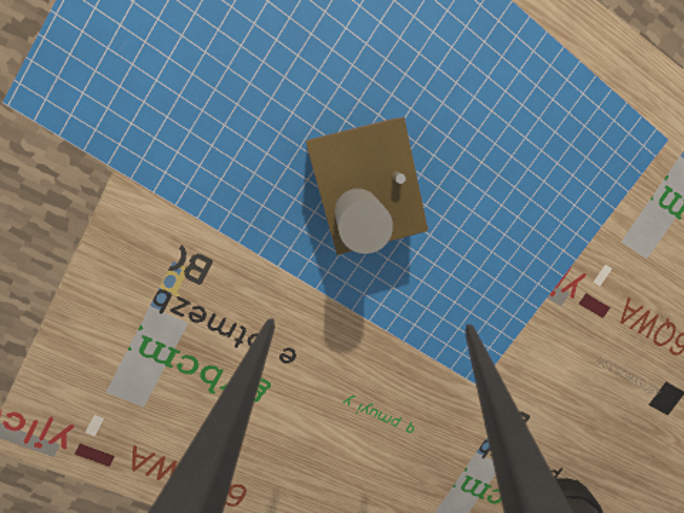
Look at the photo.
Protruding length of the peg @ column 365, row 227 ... 5.3 cm
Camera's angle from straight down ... 15°
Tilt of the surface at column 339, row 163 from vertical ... 90°
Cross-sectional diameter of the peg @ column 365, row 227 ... 3.0 cm
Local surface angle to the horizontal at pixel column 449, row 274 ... 0°
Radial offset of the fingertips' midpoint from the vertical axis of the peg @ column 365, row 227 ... 1.4 cm
